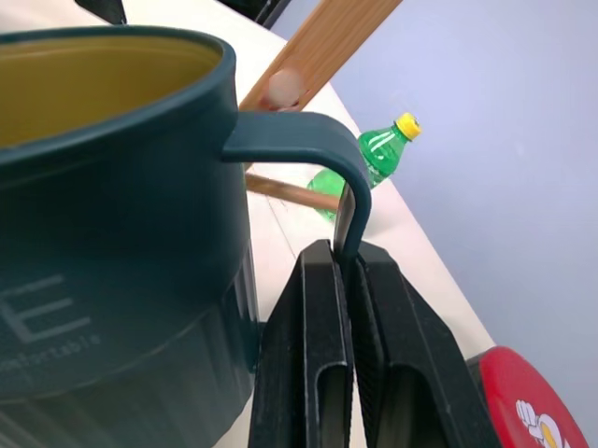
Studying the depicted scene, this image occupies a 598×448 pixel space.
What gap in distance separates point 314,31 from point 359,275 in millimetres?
112

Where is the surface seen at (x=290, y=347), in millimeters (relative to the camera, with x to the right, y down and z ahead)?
(-1, 21, 63)

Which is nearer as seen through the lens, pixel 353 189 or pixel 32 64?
pixel 353 189

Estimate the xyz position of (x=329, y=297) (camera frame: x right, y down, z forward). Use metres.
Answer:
(0.007, 0.014, 0.069)

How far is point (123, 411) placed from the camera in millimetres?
80

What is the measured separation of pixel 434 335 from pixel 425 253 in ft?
1.847

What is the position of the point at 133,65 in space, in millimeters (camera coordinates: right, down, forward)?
(-42, -41, 95)

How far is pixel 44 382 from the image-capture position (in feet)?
0.219

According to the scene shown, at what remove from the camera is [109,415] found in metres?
0.079

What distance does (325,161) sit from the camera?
6.5cm

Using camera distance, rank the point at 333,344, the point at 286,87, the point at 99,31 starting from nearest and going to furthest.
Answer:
the point at 333,344, the point at 99,31, the point at 286,87

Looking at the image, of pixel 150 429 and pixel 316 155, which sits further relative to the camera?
pixel 150 429

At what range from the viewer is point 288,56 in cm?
15.3

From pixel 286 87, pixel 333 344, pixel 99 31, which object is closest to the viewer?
pixel 333 344

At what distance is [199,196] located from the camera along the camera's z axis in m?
0.064

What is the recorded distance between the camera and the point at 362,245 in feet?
0.269

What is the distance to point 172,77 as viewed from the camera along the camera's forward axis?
0.309 feet

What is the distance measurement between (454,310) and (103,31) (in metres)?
0.555

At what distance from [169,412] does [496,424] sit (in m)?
0.328

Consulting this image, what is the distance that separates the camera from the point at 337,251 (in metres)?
0.083

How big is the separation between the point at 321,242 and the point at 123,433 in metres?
0.067

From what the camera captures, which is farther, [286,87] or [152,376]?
[286,87]
